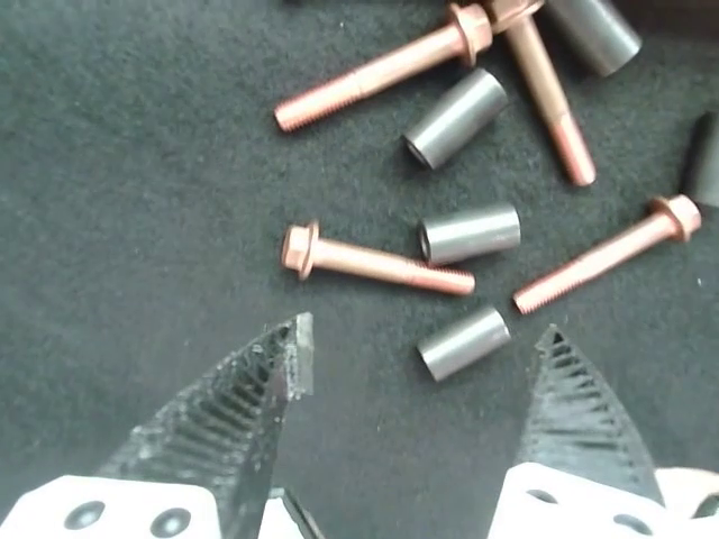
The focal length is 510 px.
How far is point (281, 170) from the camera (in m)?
0.179
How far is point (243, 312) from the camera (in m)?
0.191
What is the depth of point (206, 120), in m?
0.172
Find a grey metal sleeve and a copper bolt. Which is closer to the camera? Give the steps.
Grey metal sleeve: pixel (455, 347), depth ≈ 18.8 cm
Copper bolt: pixel (465, 36), depth ≈ 15.8 cm
Compare the depths: 15.8 < 18.8
Closer to the camera: copper bolt
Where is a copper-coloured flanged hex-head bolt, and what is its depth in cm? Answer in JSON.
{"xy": [675, 218], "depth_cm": 18.1}
